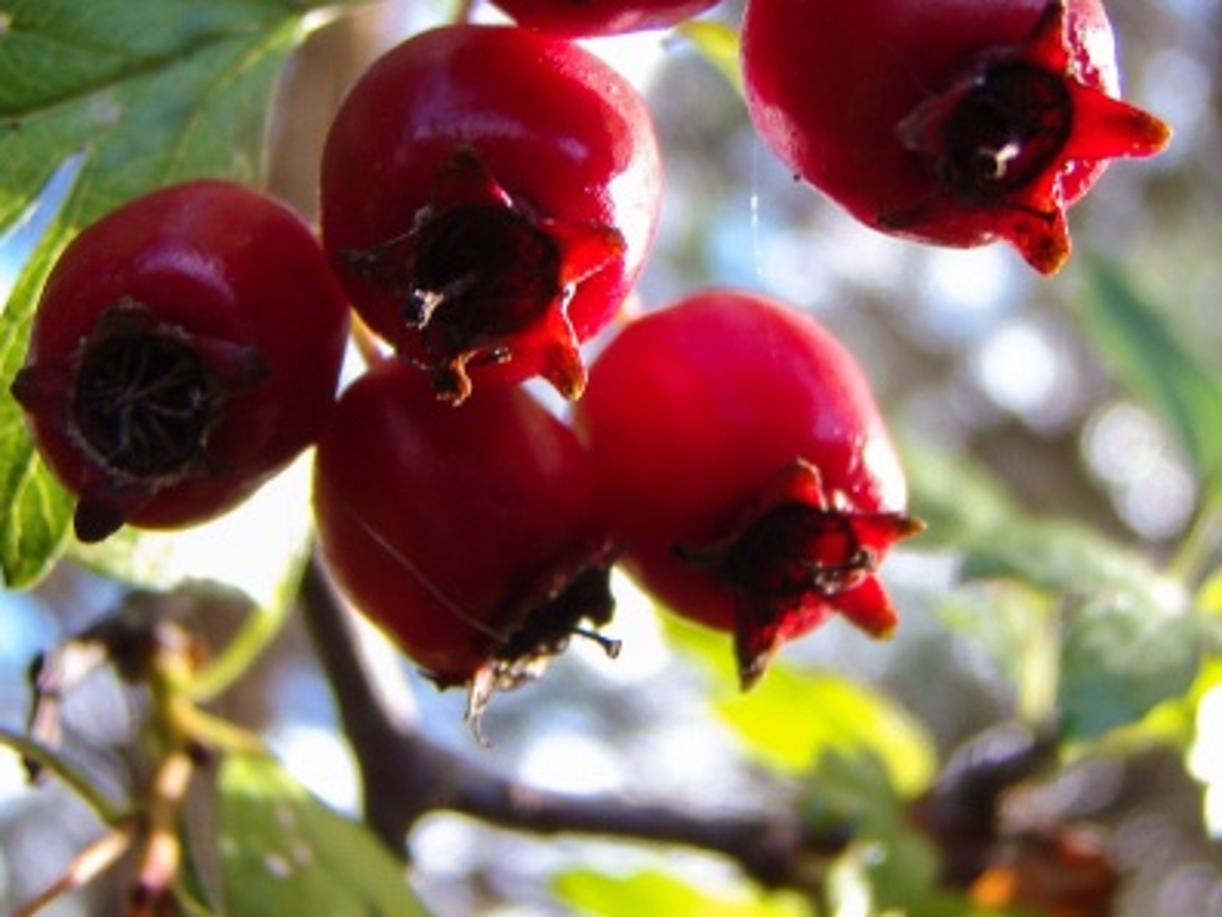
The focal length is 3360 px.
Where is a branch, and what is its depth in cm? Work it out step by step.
Position in the image: (503, 798)
Edges: (337, 706), (811, 884)
Span in pixels = sqrt((811 - 337)**2 + (884 - 706)**2) = 506 px
Real span ~ 2.3 cm
Distance from the camera = focal length * real span / span in pixels = 3360 * 2.3 / 506 = 15.3 cm
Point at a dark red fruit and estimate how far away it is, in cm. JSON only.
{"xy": [937, 72], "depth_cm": 10.0}
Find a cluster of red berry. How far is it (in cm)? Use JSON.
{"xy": [570, 167], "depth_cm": 10.0}
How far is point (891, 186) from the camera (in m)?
0.101
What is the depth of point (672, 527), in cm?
10.9
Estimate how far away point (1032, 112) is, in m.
0.100
